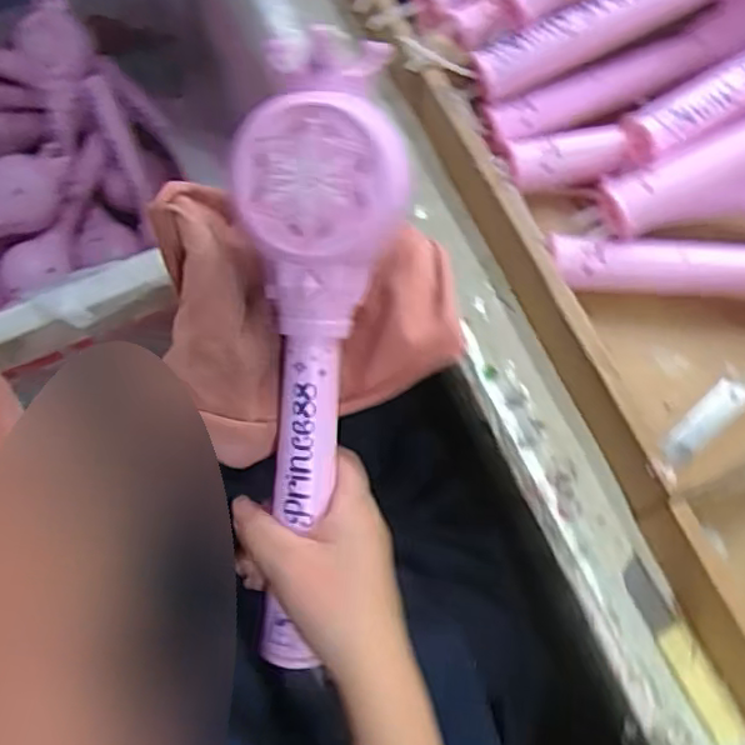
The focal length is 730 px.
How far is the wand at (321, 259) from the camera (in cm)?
35.8
